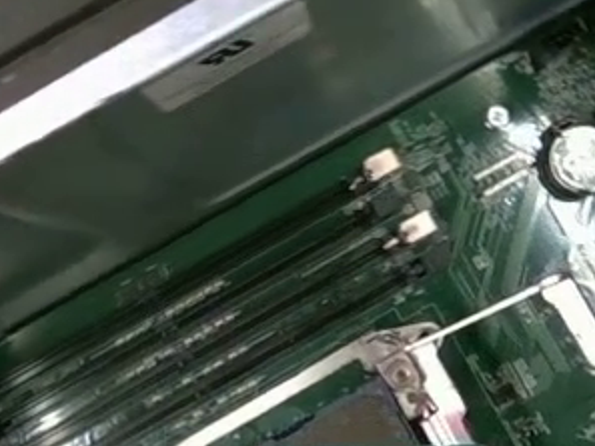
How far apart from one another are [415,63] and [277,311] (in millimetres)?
82

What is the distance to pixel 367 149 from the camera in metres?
0.240

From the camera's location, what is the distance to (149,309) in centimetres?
23.8

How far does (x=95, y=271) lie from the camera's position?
0.779 feet

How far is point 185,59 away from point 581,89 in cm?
18.0

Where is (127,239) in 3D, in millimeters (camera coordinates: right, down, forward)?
(-47, 5, 222)

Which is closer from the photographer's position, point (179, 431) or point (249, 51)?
point (249, 51)

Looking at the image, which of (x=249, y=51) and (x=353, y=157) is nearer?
(x=249, y=51)

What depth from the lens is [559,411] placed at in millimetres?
230

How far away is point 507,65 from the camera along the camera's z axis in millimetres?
243

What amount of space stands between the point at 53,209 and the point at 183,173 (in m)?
0.038

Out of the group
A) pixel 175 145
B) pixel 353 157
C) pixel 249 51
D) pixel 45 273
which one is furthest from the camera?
pixel 353 157

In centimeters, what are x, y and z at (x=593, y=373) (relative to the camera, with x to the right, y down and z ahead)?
(8.7, 4.4, 22.8)

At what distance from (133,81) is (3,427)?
17.5 centimetres

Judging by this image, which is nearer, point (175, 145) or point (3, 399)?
point (175, 145)

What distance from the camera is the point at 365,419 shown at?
23.0 cm

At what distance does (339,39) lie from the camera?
0.155 metres

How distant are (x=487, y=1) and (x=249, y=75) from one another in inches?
2.77

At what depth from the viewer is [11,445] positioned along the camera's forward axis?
0.234 metres

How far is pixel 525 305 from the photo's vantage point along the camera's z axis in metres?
0.234

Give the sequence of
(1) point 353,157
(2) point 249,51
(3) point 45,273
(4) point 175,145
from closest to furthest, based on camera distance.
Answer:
(2) point 249,51 < (4) point 175,145 < (3) point 45,273 < (1) point 353,157

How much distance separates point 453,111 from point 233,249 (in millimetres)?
79

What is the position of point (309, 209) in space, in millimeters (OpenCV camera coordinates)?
(4, -4, 238)
